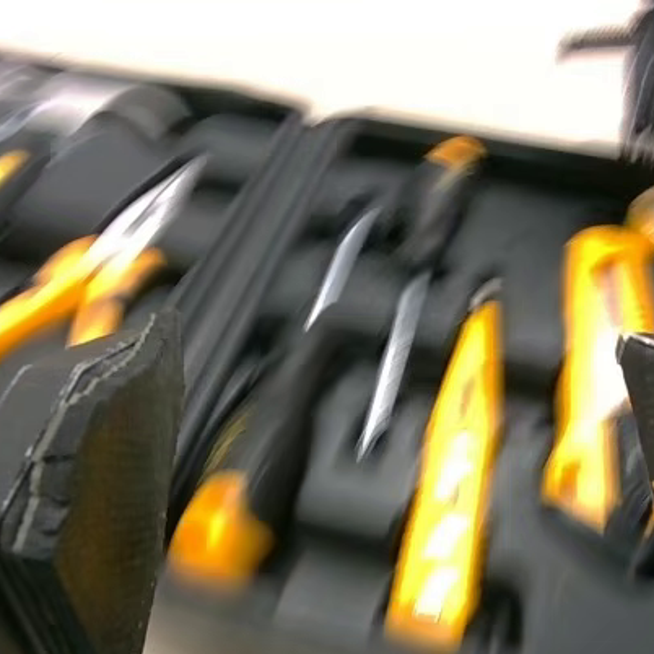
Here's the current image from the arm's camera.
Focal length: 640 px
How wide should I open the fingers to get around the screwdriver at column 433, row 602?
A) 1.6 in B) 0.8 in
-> B)
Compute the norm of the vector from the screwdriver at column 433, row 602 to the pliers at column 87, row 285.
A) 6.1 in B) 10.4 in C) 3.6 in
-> A)
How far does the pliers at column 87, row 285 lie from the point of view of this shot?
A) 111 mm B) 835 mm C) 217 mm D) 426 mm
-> C)
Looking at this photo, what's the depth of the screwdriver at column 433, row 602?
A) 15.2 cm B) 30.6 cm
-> A)
